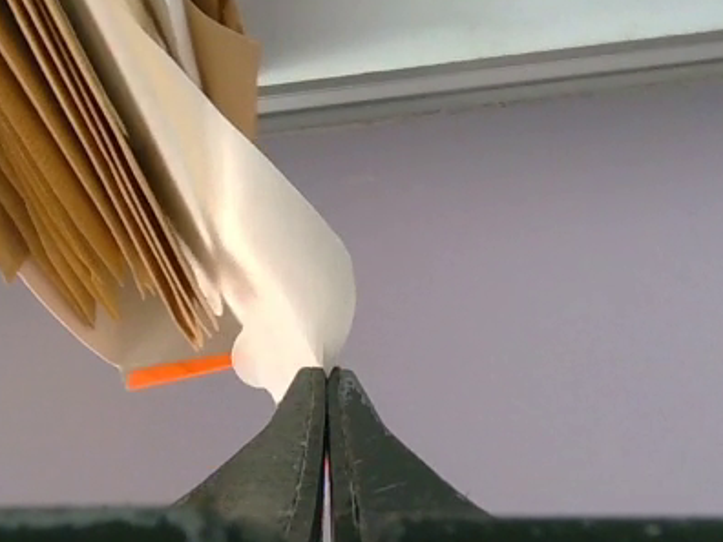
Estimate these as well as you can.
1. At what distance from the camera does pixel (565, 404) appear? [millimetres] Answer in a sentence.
I'd say 301 millimetres.
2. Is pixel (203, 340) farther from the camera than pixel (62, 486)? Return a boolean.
False
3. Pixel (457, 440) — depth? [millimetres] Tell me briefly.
289 millimetres from the camera.
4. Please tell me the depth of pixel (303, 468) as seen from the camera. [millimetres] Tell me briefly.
88 millimetres, roughly.
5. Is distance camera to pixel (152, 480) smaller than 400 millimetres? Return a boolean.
True
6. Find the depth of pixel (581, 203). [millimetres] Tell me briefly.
Depth: 363 millimetres.
